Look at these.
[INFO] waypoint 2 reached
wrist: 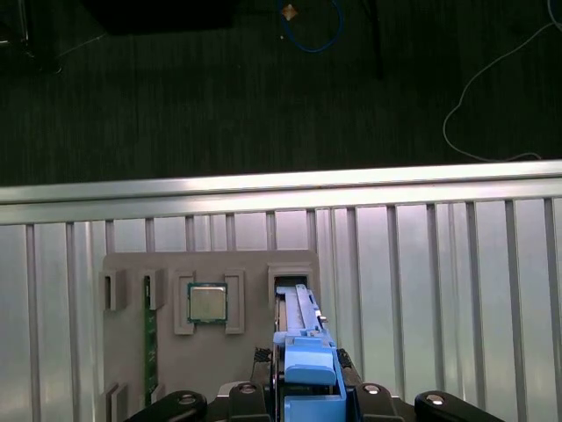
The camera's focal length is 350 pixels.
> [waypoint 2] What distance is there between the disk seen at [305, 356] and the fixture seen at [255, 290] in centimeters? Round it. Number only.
21
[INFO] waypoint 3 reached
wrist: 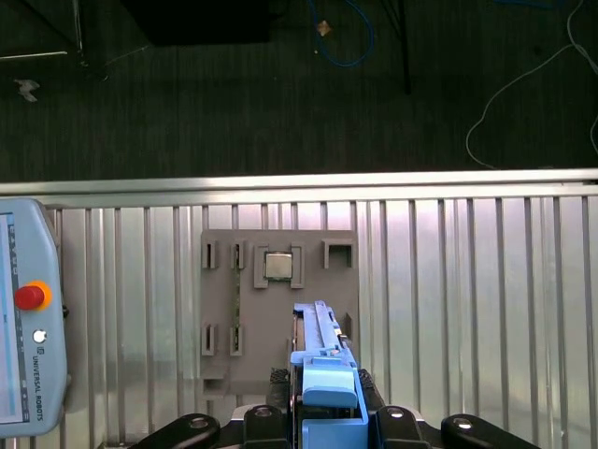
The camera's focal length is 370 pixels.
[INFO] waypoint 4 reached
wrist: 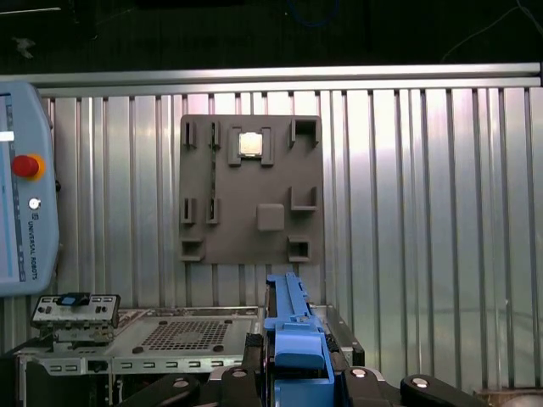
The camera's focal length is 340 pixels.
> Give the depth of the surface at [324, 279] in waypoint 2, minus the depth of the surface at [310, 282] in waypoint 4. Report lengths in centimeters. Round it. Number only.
-15
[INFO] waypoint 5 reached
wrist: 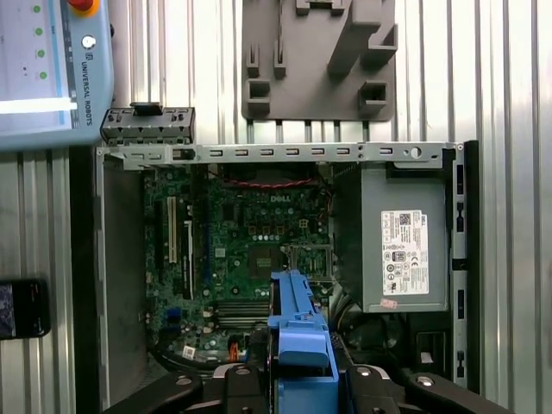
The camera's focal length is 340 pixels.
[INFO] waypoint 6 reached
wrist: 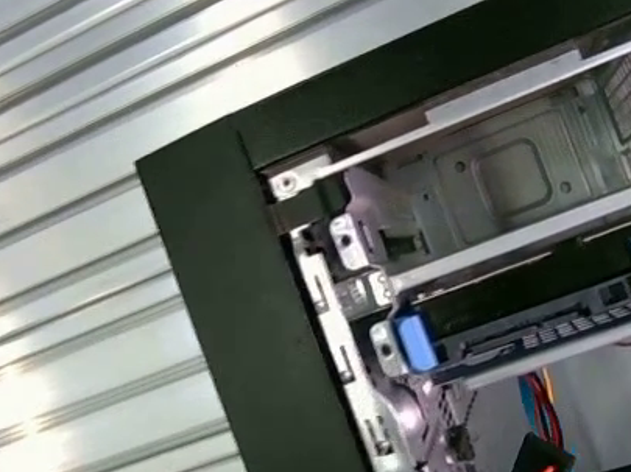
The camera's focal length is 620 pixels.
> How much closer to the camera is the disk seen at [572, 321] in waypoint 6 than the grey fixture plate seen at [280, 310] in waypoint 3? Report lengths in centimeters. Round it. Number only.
30
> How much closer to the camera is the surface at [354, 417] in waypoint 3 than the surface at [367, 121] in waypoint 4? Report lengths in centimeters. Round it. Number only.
38
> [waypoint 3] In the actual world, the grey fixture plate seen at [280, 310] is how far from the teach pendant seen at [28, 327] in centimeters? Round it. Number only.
31
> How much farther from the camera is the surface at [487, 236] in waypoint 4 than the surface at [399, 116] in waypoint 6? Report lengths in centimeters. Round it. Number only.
33
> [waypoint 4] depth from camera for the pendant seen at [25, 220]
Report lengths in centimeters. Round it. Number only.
45
